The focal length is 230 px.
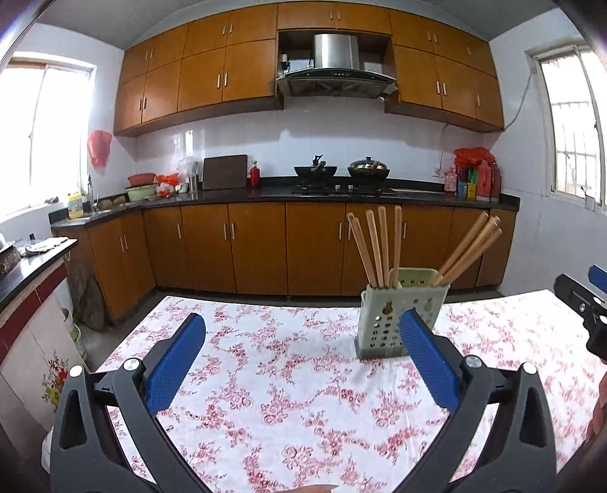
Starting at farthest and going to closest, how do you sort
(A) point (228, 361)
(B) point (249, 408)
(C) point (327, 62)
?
1. (C) point (327, 62)
2. (A) point (228, 361)
3. (B) point (249, 408)

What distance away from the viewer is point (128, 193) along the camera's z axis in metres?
1.70

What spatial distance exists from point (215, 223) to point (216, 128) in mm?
980

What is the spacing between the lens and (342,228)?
4.819 ft

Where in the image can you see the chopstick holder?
(398, 314)

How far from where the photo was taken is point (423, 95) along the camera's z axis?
131.7 centimetres

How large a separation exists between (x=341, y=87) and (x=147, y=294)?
87.95 inches

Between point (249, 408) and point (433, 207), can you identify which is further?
point (433, 207)

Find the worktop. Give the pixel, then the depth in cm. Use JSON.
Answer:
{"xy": [265, 398], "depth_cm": 27.6}

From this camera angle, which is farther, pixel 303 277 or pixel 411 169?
pixel 411 169

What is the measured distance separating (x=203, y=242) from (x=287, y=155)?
988 millimetres

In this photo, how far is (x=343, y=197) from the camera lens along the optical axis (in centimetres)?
140.3

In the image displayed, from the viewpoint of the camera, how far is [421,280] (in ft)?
1.15

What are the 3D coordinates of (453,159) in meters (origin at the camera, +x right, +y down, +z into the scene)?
(1.416, -0.824, 1.764)

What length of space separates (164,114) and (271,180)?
3.665 ft

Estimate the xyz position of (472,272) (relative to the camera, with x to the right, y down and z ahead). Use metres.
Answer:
(1.369, 0.209, 1.517)

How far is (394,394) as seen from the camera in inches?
10.70

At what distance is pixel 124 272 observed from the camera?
128.2 centimetres

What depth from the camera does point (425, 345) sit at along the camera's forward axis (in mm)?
84
